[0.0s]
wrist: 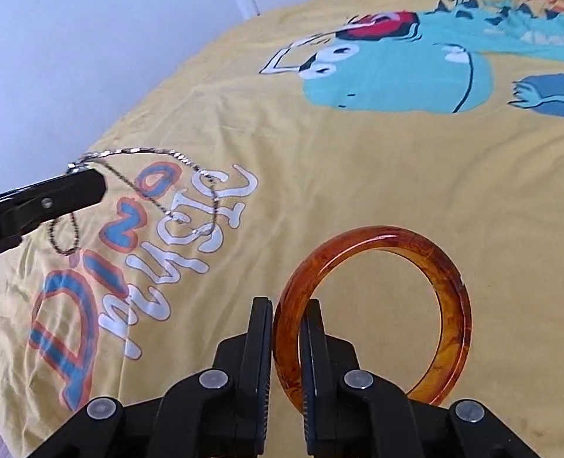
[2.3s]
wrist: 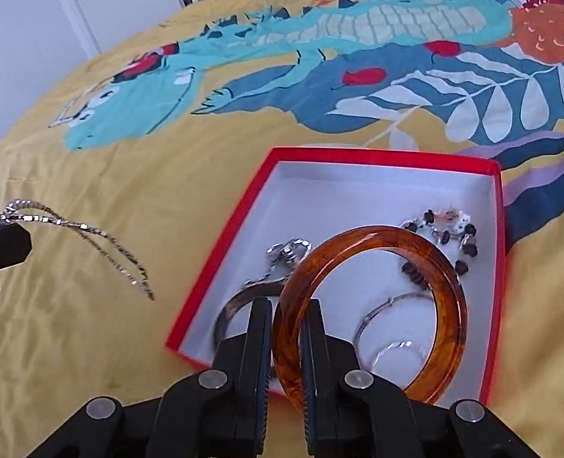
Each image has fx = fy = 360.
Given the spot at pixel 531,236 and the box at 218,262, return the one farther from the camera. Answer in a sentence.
Of the spot at pixel 531,236 and the box at 218,262, the one farther from the camera is the box at 218,262.
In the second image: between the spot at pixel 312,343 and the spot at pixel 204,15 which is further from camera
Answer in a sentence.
Of the two, the spot at pixel 312,343 and the spot at pixel 204,15, the farther is the spot at pixel 204,15.
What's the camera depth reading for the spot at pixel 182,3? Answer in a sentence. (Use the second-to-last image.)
From where the picture was taken, the spot at pixel 182,3 is about 70.6 in away.
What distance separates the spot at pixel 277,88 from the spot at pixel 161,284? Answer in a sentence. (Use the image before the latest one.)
The spot at pixel 277,88 and the spot at pixel 161,284 are 16.7 in apart.
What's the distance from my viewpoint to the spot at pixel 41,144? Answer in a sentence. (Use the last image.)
Measured from the camera, the spot at pixel 41,144 is 26.0 in away.
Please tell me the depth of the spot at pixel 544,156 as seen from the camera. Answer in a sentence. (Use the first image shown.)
The estimated depth of the spot at pixel 544,156 from the camera is 12.4 in.
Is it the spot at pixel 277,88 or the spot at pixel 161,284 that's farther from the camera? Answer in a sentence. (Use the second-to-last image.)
From the camera's viewpoint, the farther of the spot at pixel 277,88 and the spot at pixel 161,284 is the spot at pixel 277,88.
